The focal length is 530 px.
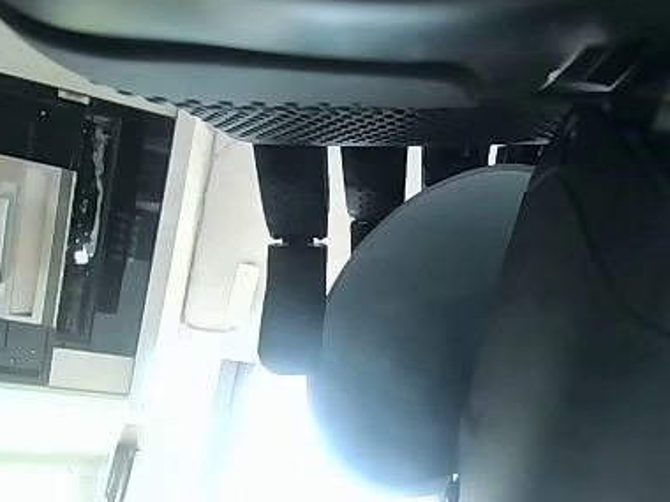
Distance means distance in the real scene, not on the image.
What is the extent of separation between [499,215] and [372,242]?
0.093 ft

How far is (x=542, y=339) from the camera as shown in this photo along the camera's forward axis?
0.220ft

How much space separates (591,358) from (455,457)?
0.062 metres

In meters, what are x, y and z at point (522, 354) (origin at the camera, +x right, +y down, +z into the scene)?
(0.026, 0.014, 0.071)

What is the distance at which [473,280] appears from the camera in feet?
0.355

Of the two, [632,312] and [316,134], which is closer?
[632,312]

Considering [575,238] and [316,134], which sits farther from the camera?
[316,134]

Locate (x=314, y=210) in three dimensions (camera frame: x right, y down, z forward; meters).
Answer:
(-0.005, -0.011, 0.150)

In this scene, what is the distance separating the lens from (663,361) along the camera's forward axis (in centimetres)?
5.7

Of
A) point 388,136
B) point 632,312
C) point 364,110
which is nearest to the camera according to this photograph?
point 632,312

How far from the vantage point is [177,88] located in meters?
0.068

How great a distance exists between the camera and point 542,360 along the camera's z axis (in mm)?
67

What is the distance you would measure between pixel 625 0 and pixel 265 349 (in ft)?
0.389

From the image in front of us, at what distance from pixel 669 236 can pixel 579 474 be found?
0.035 m

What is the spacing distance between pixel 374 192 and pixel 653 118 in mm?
101

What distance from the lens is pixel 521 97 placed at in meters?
0.068

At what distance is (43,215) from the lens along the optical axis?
1.003m

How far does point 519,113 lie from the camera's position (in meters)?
0.085

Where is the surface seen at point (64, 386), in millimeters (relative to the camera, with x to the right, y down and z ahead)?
(-590, 300, 1302)

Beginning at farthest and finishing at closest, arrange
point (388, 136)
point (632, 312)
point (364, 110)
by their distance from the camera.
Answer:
point (388, 136) > point (364, 110) > point (632, 312)

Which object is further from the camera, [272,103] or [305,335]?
[305,335]

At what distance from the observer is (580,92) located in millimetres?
65

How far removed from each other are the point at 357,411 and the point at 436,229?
45 mm
